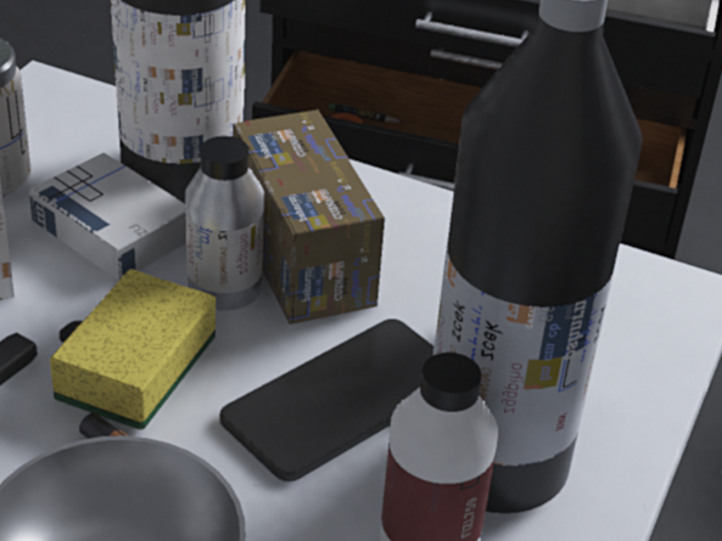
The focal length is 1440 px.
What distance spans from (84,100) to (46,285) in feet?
0.731

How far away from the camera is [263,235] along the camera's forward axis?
947mm

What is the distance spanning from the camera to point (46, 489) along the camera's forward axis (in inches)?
30.75

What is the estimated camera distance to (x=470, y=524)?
758mm

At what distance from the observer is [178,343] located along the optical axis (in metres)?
0.860

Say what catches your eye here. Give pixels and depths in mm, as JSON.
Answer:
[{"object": "box", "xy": [313, 218], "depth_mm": 894}, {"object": "phone", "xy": [329, 400], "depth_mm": 865}, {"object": "bottle", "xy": [225, 225], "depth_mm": 891}, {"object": "sponge", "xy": [134, 349], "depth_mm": 852}]

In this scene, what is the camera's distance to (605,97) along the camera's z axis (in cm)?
66.6

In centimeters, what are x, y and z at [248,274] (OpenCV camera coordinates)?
(-7.2, 0.2, 92.4)

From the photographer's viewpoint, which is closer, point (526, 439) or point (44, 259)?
point (526, 439)

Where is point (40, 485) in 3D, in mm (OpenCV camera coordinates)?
(-173, 117, 779)

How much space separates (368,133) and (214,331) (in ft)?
3.732

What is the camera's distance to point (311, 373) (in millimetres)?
882

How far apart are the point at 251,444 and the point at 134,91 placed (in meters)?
0.271

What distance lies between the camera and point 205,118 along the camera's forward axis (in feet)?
3.193

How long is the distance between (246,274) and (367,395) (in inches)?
4.67

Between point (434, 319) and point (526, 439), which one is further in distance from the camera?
point (434, 319)

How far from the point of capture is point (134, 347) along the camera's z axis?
0.854 m
